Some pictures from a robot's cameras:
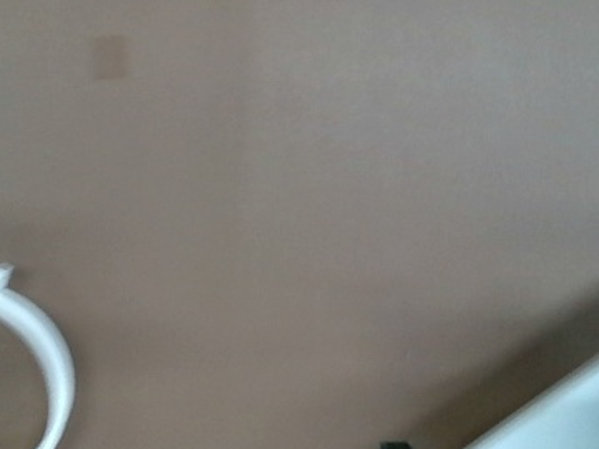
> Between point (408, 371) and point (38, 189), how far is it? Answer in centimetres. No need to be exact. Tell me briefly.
Somewhere around 31cm.
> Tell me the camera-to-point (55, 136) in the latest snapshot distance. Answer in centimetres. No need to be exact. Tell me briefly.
44cm from the camera.
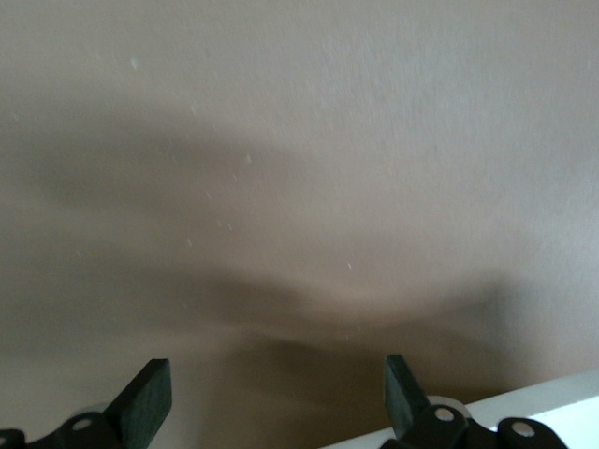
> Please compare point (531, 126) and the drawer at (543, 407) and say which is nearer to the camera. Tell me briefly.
The drawer at (543, 407) is closest.
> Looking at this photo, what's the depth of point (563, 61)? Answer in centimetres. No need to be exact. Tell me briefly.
Looks like 18cm.
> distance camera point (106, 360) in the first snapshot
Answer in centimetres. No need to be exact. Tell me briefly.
Looks like 47cm.
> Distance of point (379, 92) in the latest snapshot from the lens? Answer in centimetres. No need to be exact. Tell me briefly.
Estimated at 17cm.
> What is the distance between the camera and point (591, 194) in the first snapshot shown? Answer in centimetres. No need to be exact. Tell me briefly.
Maybe 52cm.
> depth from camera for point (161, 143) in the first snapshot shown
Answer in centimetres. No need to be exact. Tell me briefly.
45cm.
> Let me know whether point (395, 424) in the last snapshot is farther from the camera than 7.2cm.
Yes
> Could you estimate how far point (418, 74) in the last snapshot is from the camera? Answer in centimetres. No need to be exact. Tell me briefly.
Depth: 17cm.
